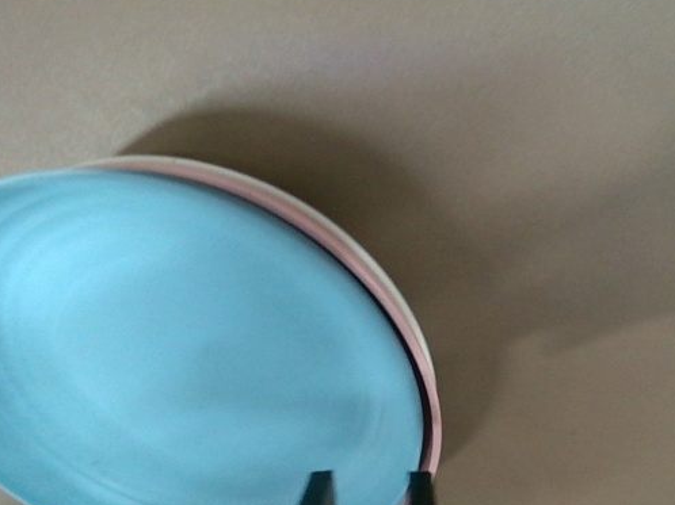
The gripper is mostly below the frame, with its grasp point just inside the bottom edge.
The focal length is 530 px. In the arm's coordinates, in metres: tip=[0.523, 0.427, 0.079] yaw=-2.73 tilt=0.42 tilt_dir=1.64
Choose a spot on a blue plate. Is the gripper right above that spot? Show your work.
Blue plate: at (178, 358)
Going straight down, the gripper lands at: (394, 403)
Error right in the picture ≈ -0.089 m
Error up in the picture ≈ 0.011 m
Picture right, in the arm's axes = (cos(yaw), sin(yaw)) = (cos(-2.73), sin(-2.73)) = (-0.916, -0.400)
Picture up, in the arm's axes = (-sin(yaw), cos(yaw)) = (0.400, -0.916)
Move = error right × picture right + error up × picture up = -0.089 × (-0.916, -0.400) + 0.011 × (0.400, -0.916) = (0.086, 0.026) m
Goal = tip + move = (0.523, 0.427) + (0.086, 0.026) = (0.609, 0.453) m
Length of the move = √(0.086² + 0.026²) = 0.090 m
Lined up (within 0.02 m)? 0.090 ≥ 0.02, so no
